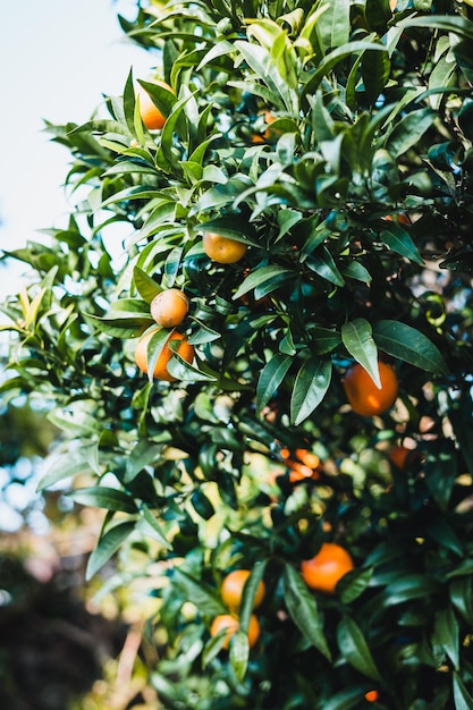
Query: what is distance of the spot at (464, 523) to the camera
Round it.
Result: It's about 105 centimetres away.
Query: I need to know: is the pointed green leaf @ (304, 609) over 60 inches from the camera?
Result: No
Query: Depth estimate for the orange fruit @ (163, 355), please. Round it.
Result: Roughly 88 centimetres from the viewpoint.
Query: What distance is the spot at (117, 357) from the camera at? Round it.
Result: 104 centimetres or so.
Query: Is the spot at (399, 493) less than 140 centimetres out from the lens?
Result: Yes
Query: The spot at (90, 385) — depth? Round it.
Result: 104 centimetres, roughly.
